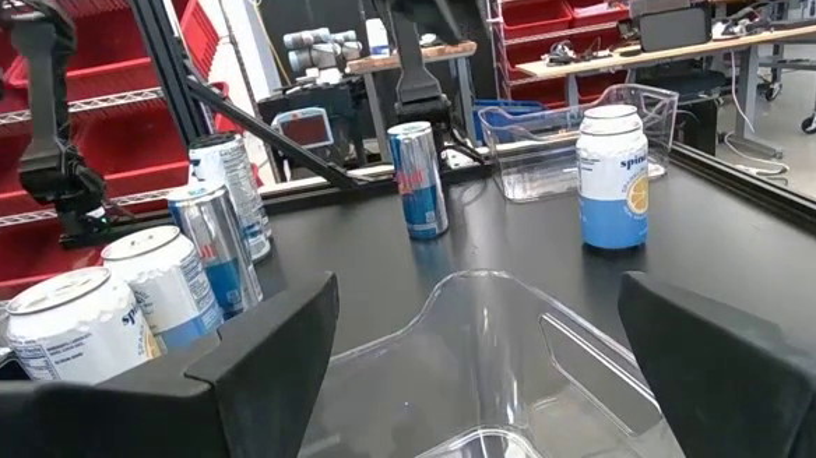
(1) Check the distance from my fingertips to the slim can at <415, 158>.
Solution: 432 millimetres away.
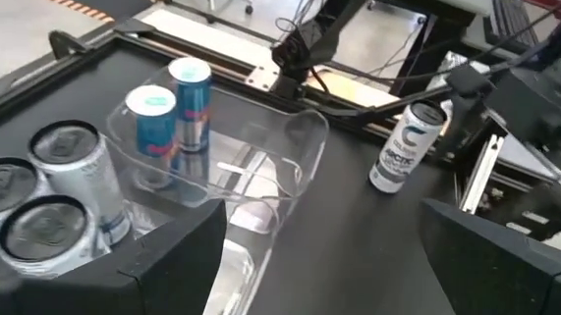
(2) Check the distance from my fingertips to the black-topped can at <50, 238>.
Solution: 213 millimetres away.
